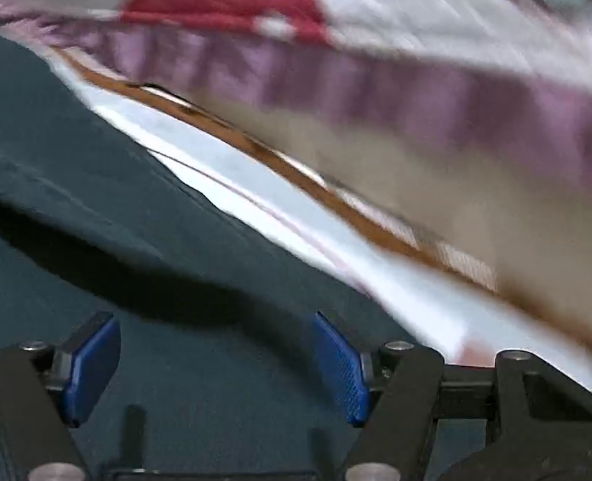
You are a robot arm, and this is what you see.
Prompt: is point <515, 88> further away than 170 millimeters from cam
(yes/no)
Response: yes

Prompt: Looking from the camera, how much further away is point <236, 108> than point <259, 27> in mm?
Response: approx. 48 millimeters

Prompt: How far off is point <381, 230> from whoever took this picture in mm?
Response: approx. 323 millimeters

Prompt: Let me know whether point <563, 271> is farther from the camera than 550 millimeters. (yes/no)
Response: no

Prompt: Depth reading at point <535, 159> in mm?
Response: approx. 256 millimeters

